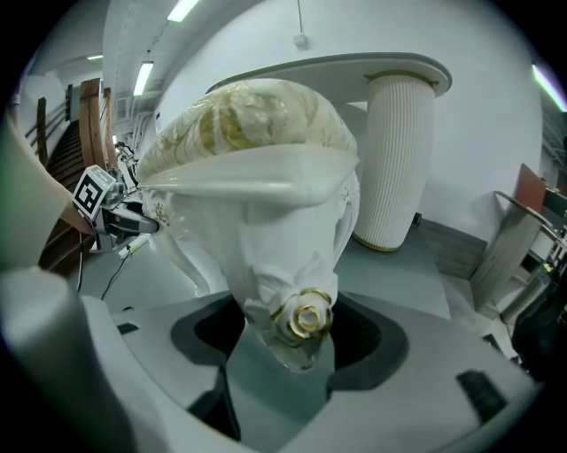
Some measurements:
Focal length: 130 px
est. distance the surface at (381, 234) to the surface at (390, 277) (metres) = 0.16
the surface at (356, 264) or the surface at (383, 192) nearer camera = surface at (383, 192)
point-to-point distance the surface at (382, 178)–the surface at (383, 192) (metres) = 0.05
nearest pick (the surface at (382, 178), the surface at (338, 269)) = surface at (382, 178)
camera depth of the surface at (381, 234) (metres) = 0.44
the surface at (390, 277) depth from viewpoint (metres) = 0.40
depth of the surface at (368, 201) (metres) = 0.41
